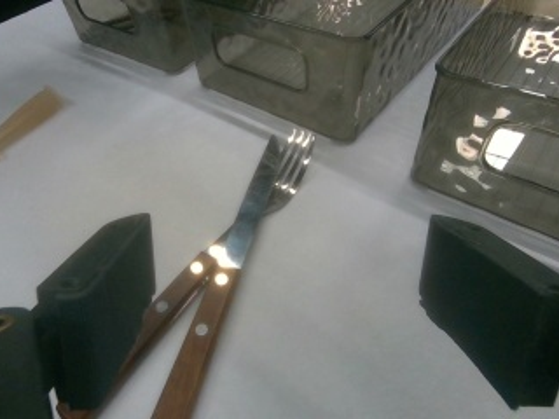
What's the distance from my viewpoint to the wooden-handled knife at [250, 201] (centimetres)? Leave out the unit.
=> 22.9
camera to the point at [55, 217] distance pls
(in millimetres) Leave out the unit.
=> 238
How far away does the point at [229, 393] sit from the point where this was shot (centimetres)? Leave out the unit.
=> 16.7
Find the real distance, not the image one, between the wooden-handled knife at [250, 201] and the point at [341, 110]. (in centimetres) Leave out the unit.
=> 8.4
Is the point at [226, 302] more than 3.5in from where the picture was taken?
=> Yes
